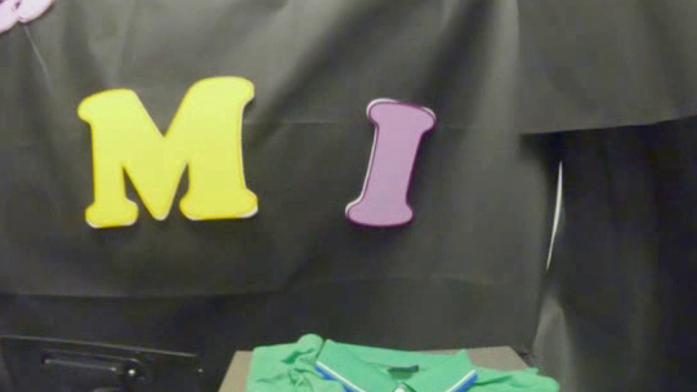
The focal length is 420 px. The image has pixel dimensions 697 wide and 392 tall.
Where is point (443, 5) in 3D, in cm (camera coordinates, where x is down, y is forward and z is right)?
(-49.2, 80.6, 19.9)

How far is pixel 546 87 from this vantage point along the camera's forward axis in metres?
0.700

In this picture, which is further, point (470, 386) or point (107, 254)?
point (107, 254)

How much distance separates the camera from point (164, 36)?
73.9 cm

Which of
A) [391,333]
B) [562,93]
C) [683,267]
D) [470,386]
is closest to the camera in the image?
[470,386]

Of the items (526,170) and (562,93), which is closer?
(562,93)

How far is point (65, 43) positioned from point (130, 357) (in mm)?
779

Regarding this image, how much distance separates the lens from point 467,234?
2.790 feet

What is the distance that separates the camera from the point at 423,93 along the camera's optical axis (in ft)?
2.691

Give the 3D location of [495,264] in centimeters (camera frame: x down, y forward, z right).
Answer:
(16.0, 83.2, 31.2)

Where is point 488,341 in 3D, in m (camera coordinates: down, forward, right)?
(0.370, 0.855, 0.324)

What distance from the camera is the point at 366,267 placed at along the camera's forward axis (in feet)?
2.824

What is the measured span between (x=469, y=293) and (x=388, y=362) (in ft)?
1.562

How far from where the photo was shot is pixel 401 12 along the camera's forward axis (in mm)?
800

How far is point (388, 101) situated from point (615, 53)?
1.469 feet

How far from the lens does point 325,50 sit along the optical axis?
78.5cm

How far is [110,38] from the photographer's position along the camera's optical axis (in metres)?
0.719

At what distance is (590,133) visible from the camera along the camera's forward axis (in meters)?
0.678

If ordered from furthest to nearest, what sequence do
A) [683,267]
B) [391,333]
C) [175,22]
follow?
1. [391,333]
2. [175,22]
3. [683,267]

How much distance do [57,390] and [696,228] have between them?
3.292ft

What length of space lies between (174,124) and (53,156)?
295 millimetres

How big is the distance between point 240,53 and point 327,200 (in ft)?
1.277
